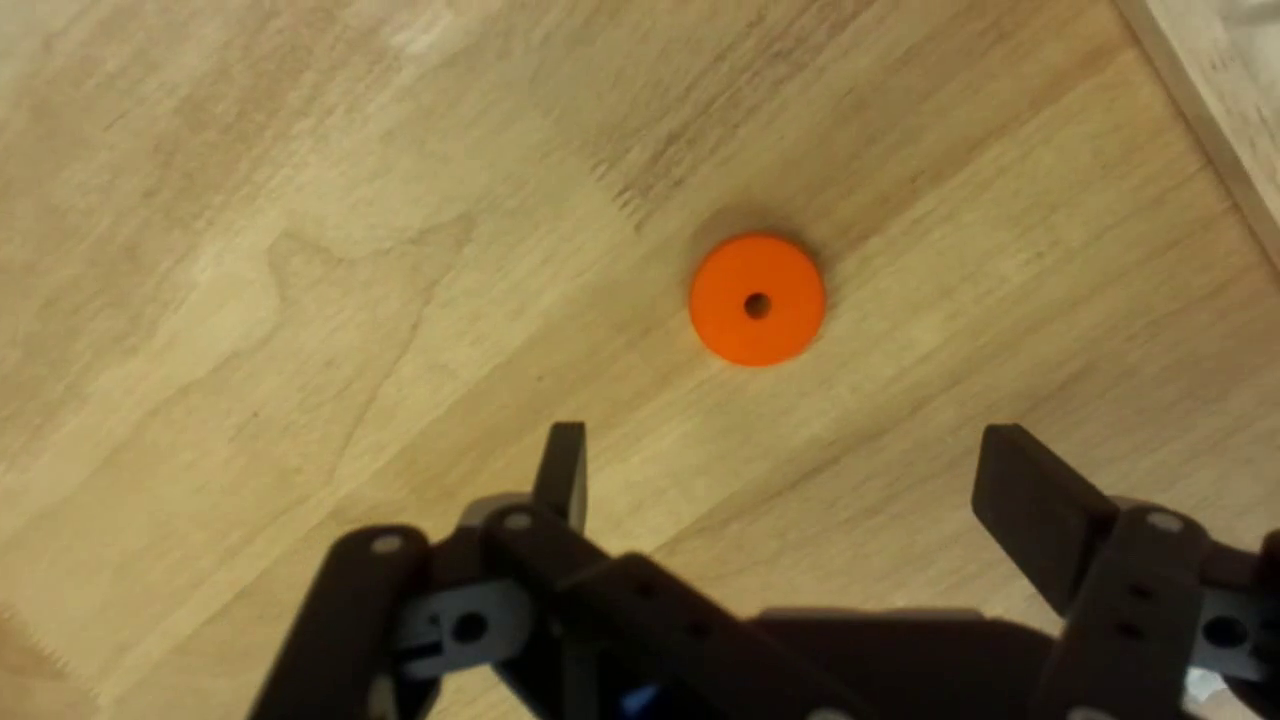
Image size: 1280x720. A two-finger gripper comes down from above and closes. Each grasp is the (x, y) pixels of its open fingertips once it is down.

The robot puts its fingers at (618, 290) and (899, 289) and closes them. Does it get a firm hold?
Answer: Yes

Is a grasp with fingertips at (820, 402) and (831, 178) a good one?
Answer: No

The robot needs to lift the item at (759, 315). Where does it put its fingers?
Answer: [[654, 321], [862, 273]]

